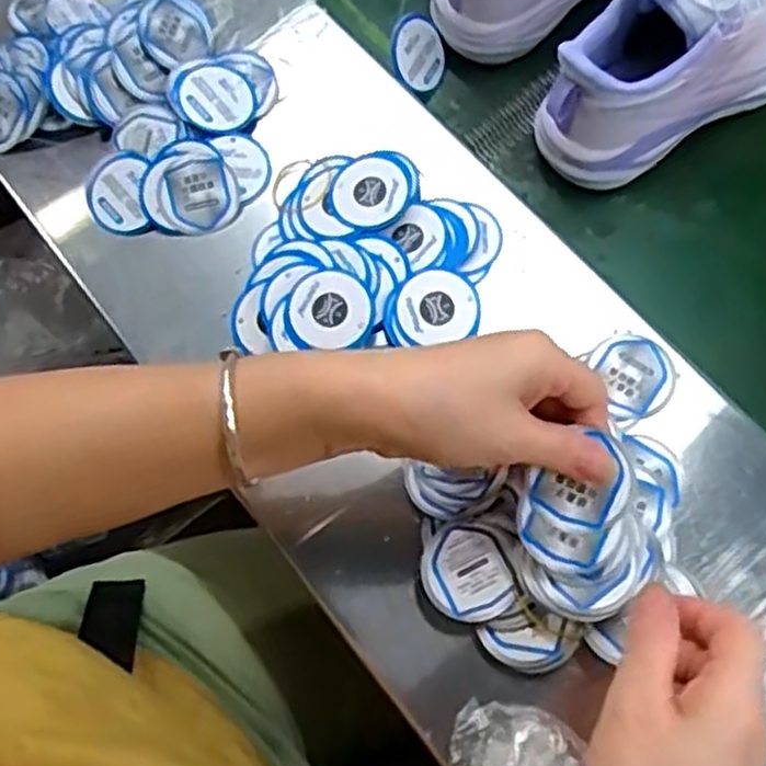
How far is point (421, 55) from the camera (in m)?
0.55
